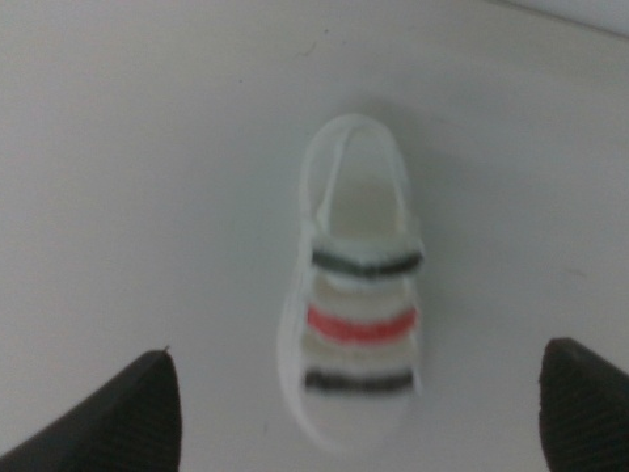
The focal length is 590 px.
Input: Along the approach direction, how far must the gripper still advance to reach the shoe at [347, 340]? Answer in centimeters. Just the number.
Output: 11.2
